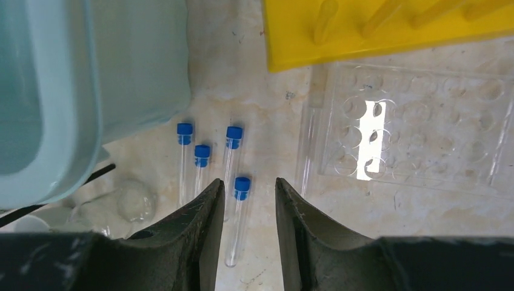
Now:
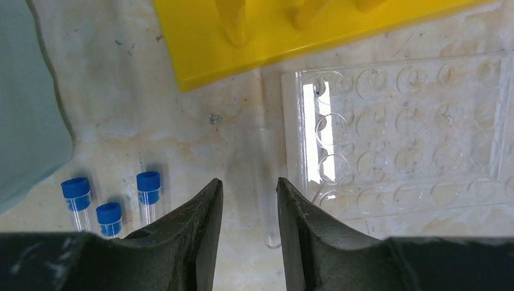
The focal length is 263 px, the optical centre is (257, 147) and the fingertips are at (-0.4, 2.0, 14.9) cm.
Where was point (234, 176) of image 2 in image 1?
[295, 140]
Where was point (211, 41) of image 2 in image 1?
[299, 39]
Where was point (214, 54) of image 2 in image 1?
[300, 48]
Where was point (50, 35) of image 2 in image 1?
[192, 24]
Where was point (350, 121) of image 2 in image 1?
[387, 112]
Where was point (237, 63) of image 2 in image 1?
[314, 57]
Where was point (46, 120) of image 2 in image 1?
[178, 79]
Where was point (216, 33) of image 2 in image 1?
[304, 34]
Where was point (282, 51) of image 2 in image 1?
[348, 51]
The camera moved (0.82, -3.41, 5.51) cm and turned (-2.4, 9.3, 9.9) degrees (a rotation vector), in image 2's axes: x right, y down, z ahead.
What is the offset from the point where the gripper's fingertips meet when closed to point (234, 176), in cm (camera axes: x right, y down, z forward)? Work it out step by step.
Same point in image 1: (295, 140)
Lens distortion: small
Corrected for the turn = (295, 140) rotated by (2.4, -9.3, -9.9) degrees = (250, 126)
Parallax in y = 126 - 176 = -50 px
Pixels from centre = 126 - 147 = -21 px
Depth = (focal length * move down - pixels from centre * move ahead) / parallax = (263 * (-3.41) - (-21) * 5.51) / (-50) = (-896.83 - (-115.71)) / (-50) = -781.12 / (-50) = 15.6 cm
Right of the camera = (x - centre x) * depth / focal length = (234 - 257) * 15.6 / 263 = -1.4 cm
Down from the camera = (y - centre y) * depth / focal length = (176 - 147) * 15.6 / 263 = 1.7 cm
Offset = (right, down, depth) - fingertips = (-1.4, 1.7, 15.6) - (-0.4, 2.0, 14.9) = (-1.0, -0.3, 0.7) cm
Would closing now pinch that exact spot? maybe
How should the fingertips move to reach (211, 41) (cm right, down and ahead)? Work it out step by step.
Same point in image 1: (299, 39)
Lens distortion: small
Corrected for the turn = (299, 39) rotated by (2.4, -9.3, -9.9) degrees = (236, 25)
Parallax in x = 236 - 211 = 25 px
Pixels from centre = 236 - 257 = -21 px
Depth = (focal length * move right - pixels from centre * move ahead) / parallax = (263 * 0.82 - (-21) * 5.51) / 25 = (215.66 - (-115.71)) / 25 = 331.37 / 25 = 13.3 cm
Right of the camera = (x - centre x) * depth / focal length = (211 - 257) * 13.3 / 263 = -2.3 cm
Down from the camera = (y - centre y) * depth / focal length = (41 - 147) * 13.3 / 263 = -5.4 cm
Offset = (right, down, depth) - fingertips = (-2.3, -5.4, 13.3) - (-0.4, 2.0, 14.9) = (-1.9, -7.4, -1.6) cm
Would closing now pinch that exact spot? no
